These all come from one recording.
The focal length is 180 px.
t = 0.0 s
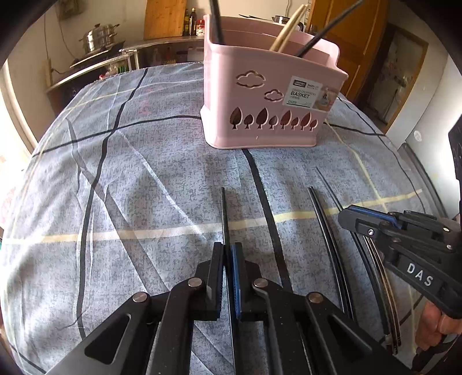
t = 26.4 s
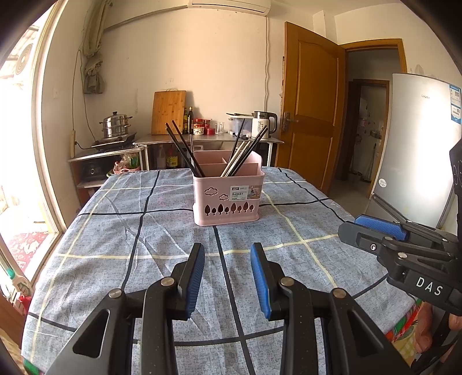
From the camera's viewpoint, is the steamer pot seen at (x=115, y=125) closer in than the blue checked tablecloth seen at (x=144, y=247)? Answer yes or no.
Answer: No.
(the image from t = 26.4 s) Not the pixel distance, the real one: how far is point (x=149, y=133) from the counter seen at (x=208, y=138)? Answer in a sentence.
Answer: The vector from point (x=149, y=133) to the counter seen at (x=208, y=138) has a length of 0.649 m.
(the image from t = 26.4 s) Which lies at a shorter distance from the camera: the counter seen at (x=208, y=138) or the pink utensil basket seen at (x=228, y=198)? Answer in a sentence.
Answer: Looking at the counter seen at (x=208, y=138) and the pink utensil basket seen at (x=228, y=198), what sits nearer the lens is the pink utensil basket.
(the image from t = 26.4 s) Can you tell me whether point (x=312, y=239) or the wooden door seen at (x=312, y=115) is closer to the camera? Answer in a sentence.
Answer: Comparing point (x=312, y=239) with the wooden door seen at (x=312, y=115), the nearer to the camera is point (x=312, y=239).
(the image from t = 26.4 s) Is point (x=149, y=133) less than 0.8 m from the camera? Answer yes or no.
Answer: No.
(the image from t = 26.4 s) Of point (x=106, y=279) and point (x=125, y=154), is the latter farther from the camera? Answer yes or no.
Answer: Yes.
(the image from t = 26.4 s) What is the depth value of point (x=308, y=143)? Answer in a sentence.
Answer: Point (x=308, y=143) lies at roughly 1.556 m from the camera.
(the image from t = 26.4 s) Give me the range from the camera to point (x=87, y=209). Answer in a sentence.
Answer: Along the camera's viewing axis, point (x=87, y=209) is 0.382 m out.
